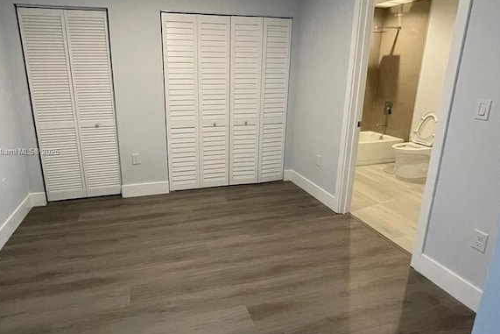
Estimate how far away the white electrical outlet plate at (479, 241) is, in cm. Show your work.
Edge pixels: (482, 231), (478, 251)
Physical size ≈ 12.6 cm
Size in the image = √((482 - 478)² + (251 - 231)²) = 20 px
Focal length ≈ 300 px
Distance from the camera = focal length · physical size / size in the image = 300 · 12.6 / 20 = 189.0 cm
